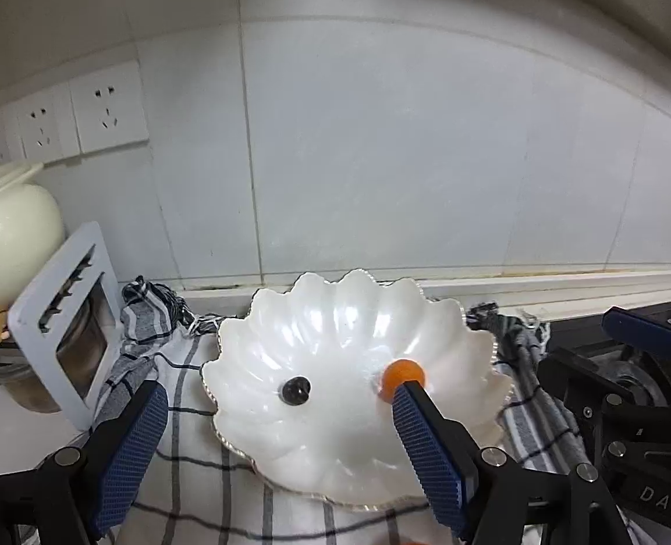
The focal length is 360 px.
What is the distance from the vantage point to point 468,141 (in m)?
0.374

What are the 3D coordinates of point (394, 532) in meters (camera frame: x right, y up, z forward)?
(0.057, -0.208, 0.233)

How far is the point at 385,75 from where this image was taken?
32.5cm

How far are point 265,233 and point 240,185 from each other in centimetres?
6.5

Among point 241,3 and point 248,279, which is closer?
point 241,3

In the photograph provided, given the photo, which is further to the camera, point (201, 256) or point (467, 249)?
point (467, 249)

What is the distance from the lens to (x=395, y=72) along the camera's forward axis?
324mm

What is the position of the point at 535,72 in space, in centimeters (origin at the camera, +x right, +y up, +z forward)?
(24.9, 23.7, 33.1)

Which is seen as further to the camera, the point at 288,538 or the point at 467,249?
the point at 467,249

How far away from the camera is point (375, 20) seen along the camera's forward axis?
29.1 centimetres

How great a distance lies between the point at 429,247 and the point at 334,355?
18.0 centimetres

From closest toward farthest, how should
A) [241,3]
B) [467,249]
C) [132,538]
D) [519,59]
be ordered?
[132,538] → [241,3] → [519,59] → [467,249]

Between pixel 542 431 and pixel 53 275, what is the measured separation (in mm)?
495

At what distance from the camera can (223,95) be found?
0.313 m

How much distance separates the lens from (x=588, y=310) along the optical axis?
489 mm

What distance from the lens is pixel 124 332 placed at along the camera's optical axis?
1.181 feet

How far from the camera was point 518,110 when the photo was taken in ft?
1.171

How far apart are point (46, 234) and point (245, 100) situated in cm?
23.9

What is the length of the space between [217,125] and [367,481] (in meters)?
0.363

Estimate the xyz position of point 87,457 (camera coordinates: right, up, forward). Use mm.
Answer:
(-60, -46, 64)

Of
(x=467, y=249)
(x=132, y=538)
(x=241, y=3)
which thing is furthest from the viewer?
(x=467, y=249)

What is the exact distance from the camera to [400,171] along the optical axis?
385mm

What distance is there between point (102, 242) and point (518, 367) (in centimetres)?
50.1
